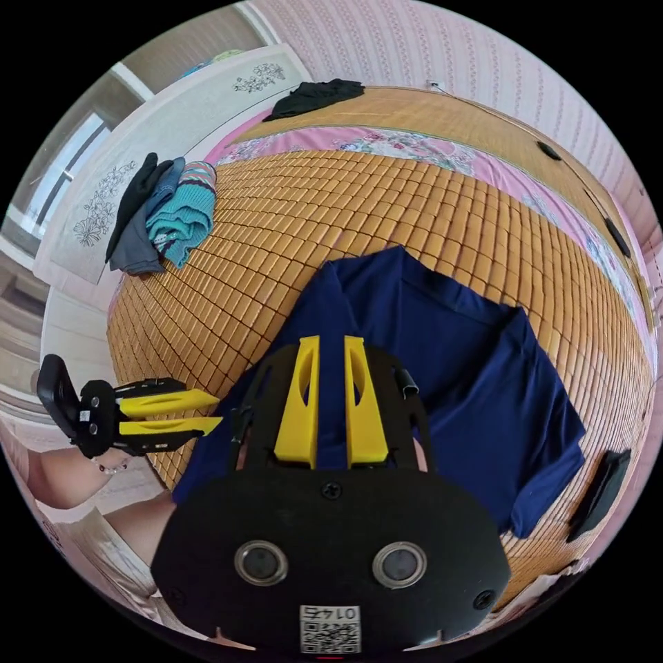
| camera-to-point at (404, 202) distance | 0.252 metres |
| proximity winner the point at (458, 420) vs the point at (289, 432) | the point at (289, 432) |
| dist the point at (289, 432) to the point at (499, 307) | 0.256 metres |
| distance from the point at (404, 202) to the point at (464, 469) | 0.379 metres |
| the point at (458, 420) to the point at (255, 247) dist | 0.386 metres |
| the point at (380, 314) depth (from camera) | 0.213 metres |
